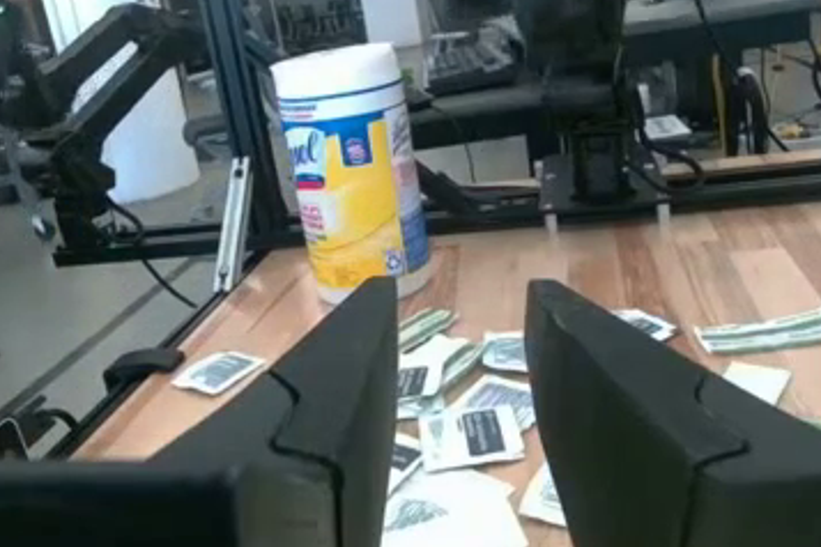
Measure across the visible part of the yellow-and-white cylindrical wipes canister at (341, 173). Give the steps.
Physical size: about 9.5 cm
Edge pixels: (295, 182), (415, 159)
Size in the image = sqrt((415 - 295)^2 + (182 - 159)^2) = 122 px
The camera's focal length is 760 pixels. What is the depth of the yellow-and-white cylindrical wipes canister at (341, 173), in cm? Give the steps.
Distance from the camera = focal length * physical size / size in the image = 760 * 9.5 / 122 = 59.2 cm
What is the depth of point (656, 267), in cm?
59.1
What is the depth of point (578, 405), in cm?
8.5
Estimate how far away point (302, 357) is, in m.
0.08
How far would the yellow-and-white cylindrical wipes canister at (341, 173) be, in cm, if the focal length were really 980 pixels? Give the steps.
Distance from the camera = focal length * physical size / size in the image = 980 * 9.5 / 122 = 76.3 cm
